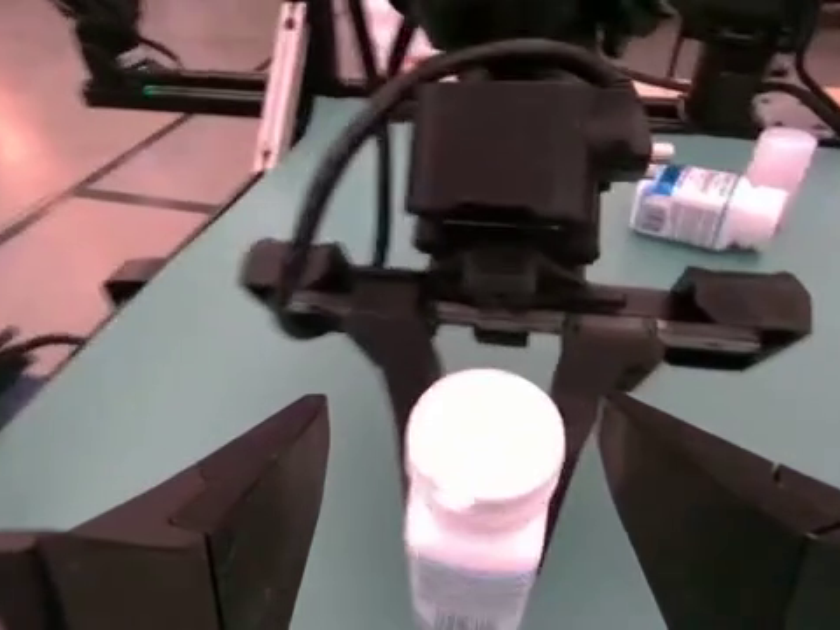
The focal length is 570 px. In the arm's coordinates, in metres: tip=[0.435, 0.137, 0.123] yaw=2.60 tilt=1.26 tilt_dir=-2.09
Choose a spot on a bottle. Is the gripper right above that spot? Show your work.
Bottle: pixel (483, 464)
Spot straight below the gripper: (460, 493)
Error right in the picture: about 0.005 m
Error up in the picture: about 0.007 m
Picture right, in the arm's axes = (cos(yaw), sin(yaw)) = (cos(2.60), sin(2.60)) = (-0.857, 0.516)
Picture up, in the arm's axes = (-sin(yaw), cos(yaw)) = (-0.516, -0.857)
Move = error right * picture right + error up * picture up = 0.005 * (-0.857, 0.516) + 0.007 * (-0.516, -0.857) = (-0.008, -0.003) m
New position = tip + move = (0.435, 0.137) + (-0.008, -0.003) = (0.427, 0.134) m
Distance to move = sqrt((-0.008)^2 + (-0.003)^2) = 0.009 m
Lined up (within 0.02 m)? 0.009 < 0.02, so yes
